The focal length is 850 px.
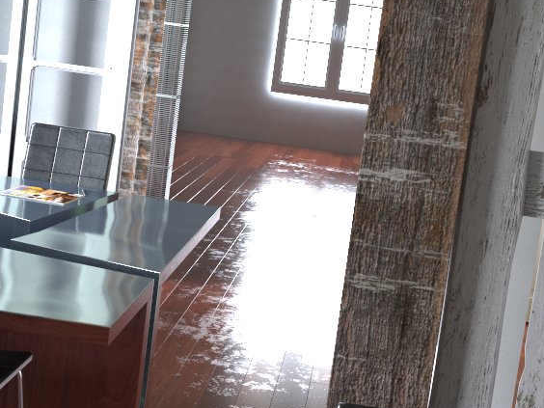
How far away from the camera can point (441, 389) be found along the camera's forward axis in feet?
5.18

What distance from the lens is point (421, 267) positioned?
1497 mm

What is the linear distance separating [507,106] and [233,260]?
14.1 ft

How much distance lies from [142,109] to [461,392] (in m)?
3.50

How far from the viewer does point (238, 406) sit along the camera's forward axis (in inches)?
142

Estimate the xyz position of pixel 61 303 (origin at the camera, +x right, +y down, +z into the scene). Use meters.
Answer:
(-0.62, 0.29, 2.61)

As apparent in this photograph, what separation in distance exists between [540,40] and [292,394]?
2.61 metres

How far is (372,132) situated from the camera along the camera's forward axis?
1.46 meters

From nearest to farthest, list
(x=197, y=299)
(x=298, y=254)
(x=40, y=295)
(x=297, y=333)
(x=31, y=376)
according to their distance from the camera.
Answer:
(x=40, y=295) → (x=31, y=376) → (x=297, y=333) → (x=197, y=299) → (x=298, y=254)

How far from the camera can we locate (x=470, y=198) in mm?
1504

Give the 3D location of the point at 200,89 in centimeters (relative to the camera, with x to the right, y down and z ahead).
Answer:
(-96, -153, 1137)

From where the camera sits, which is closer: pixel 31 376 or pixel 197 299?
pixel 31 376

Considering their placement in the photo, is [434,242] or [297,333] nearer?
[434,242]

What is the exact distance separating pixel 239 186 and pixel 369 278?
667 centimetres

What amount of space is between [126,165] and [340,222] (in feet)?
8.90

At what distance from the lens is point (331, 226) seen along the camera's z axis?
22.9 feet

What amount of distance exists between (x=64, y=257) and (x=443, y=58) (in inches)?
80.6

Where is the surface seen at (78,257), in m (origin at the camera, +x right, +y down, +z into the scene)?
(-0.68, 0.18, 3.12)

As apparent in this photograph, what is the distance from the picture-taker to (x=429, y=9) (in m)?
1.41

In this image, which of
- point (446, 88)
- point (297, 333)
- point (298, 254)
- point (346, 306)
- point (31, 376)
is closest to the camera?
point (446, 88)

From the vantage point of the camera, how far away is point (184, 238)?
3496 mm

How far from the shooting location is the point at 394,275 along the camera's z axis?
4.94 feet

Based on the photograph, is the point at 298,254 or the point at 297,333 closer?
the point at 297,333
